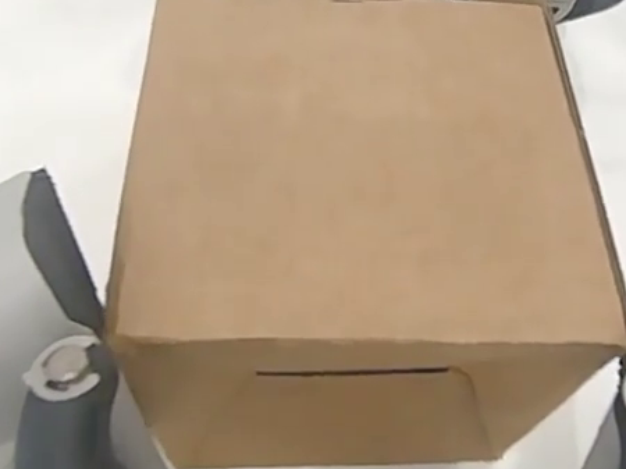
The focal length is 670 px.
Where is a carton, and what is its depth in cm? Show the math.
Position in the image: (355, 166)
Edges: (120, 210), (605, 216)
Apparent size = sqrt((605 - 120)^2 + (216 - 210)^2) = 485 px
Physical size: about 7.9 cm
Depth = focal length * physical size / apparent size = 670 * 7.9 / 485 = 10.9 cm
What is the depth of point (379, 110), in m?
0.119
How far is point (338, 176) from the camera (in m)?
0.110
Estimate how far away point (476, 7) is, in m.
0.141
